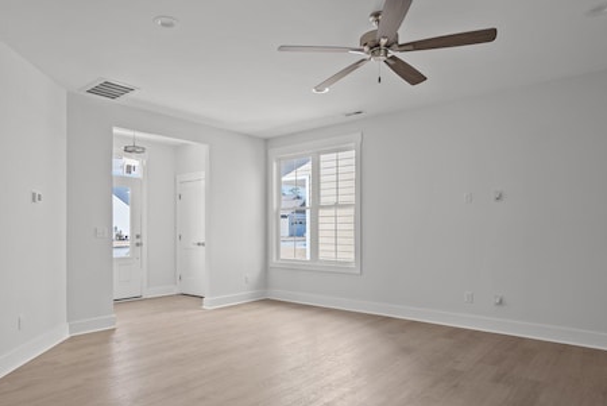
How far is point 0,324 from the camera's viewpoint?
10.8ft

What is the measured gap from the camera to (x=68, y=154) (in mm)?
4637

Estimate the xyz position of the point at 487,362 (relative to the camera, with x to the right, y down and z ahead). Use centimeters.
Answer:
(165, 144, 384)

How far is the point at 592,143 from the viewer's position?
4.46 meters

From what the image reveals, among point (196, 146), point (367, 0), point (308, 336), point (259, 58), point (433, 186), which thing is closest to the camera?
point (367, 0)

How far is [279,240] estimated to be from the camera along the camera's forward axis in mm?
7118

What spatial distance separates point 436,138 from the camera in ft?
18.0

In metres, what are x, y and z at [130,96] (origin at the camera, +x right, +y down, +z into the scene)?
(-2.04, -1.24, 4.88)

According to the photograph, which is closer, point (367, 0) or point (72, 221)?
point (367, 0)

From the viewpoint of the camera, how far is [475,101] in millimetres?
5200

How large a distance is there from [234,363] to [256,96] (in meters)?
3.00

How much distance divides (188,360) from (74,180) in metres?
2.50

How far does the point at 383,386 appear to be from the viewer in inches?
126

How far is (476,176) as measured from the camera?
203 inches

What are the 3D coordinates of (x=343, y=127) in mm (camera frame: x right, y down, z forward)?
(577, -1114, 6363)

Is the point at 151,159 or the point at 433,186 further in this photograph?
the point at 151,159

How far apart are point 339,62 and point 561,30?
1780 mm

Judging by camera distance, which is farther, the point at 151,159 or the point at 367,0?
the point at 151,159

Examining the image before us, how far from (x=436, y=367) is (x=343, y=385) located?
954 mm

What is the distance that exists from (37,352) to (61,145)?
2167 mm

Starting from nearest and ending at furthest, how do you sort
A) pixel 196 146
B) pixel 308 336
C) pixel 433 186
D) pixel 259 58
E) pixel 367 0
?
pixel 367 0
pixel 259 58
pixel 308 336
pixel 433 186
pixel 196 146

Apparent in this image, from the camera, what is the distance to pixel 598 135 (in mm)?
4431

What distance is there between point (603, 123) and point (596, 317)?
1947 millimetres
